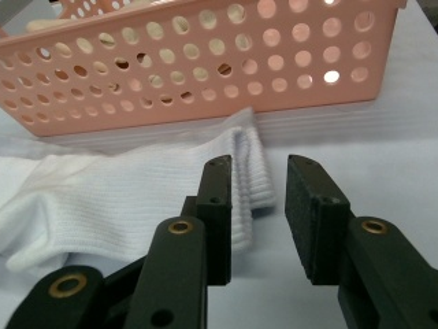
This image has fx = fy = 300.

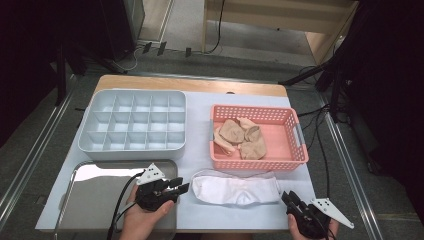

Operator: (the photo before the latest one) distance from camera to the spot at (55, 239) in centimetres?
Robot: 15.7cm
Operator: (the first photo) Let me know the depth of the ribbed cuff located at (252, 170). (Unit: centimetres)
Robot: 15.8cm
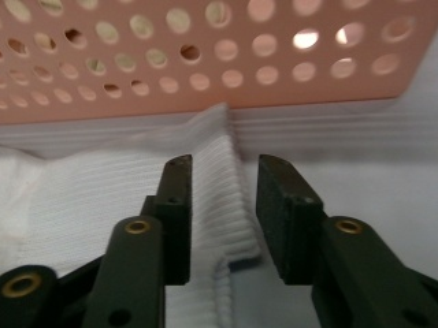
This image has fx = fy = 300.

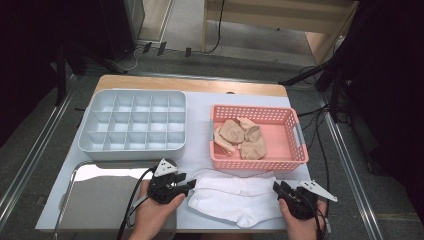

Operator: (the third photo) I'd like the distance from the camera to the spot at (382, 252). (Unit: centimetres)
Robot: 6.4cm
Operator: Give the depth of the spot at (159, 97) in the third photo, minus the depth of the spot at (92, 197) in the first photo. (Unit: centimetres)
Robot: -2.5cm
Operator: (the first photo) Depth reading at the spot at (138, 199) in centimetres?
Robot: 17.0cm
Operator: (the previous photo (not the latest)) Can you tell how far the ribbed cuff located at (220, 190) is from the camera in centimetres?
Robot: 10.6cm
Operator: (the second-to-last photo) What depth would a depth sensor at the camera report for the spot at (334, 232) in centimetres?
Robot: 6.9cm
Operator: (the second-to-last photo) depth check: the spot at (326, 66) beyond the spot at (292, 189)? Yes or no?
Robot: yes
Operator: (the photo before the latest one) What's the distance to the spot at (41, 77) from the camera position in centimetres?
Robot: 14.1cm
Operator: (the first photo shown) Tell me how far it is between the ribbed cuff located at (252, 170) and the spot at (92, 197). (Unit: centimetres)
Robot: 9.3cm
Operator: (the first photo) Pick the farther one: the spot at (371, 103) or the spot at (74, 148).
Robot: the spot at (74, 148)
